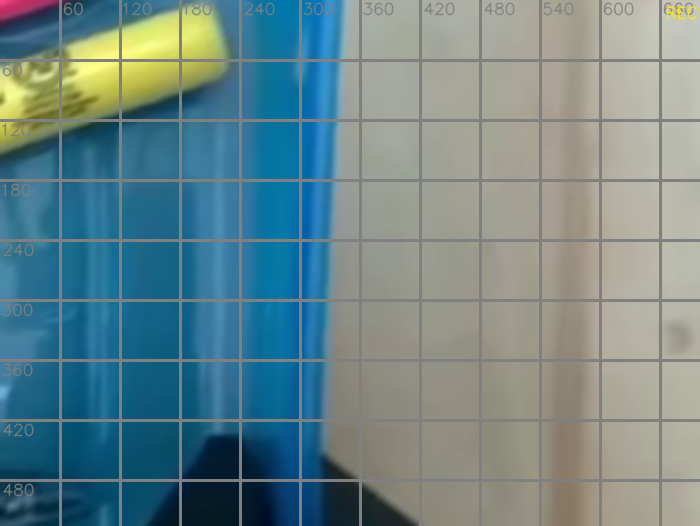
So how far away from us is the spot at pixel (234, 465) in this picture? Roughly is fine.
about 94 mm
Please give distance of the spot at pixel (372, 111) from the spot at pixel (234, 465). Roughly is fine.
about 41 mm
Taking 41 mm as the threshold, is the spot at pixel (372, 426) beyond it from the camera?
yes
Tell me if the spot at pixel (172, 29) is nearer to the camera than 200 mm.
yes
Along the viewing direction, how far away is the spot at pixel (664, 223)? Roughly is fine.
about 107 mm
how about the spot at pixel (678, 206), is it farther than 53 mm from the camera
yes
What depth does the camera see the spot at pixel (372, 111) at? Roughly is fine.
about 101 mm
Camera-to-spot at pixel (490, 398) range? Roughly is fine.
about 103 mm
